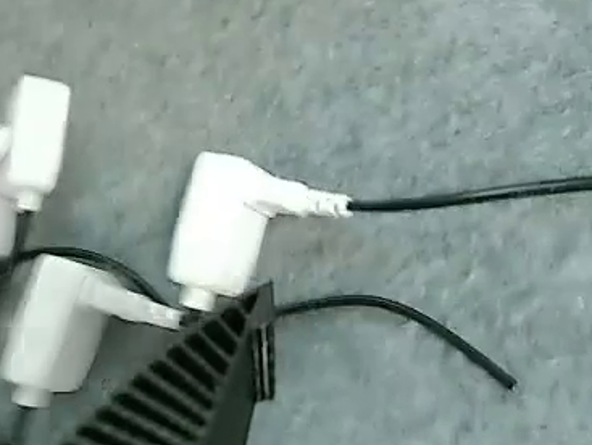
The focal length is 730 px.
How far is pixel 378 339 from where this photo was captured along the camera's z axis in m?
0.252

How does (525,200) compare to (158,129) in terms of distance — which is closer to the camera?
(525,200)

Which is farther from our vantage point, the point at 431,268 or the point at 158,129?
the point at 158,129

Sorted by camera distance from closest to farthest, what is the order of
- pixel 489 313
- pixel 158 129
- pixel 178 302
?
pixel 489 313
pixel 178 302
pixel 158 129

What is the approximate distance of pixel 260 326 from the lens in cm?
12.3

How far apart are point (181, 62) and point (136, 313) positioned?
0.112 metres

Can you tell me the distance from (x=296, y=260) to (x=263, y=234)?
0.68 inches

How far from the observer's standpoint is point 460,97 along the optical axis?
0.866 feet

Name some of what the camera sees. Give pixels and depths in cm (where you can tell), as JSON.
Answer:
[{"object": "black cord", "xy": [550, 191]}, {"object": "white plug", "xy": [220, 223], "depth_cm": 25.5}]

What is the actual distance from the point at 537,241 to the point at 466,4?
95 millimetres

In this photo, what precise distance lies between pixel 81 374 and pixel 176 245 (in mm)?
71

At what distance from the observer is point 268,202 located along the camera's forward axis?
25.7 cm

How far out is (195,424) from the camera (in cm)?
10.1

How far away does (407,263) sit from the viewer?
0.838 feet

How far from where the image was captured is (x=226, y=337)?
0.390ft

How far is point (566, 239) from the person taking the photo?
238 mm

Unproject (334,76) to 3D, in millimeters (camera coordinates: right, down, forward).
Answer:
(15, -58, 285)

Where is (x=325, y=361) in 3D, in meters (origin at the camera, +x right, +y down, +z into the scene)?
(0.010, 0.049, 0.257)
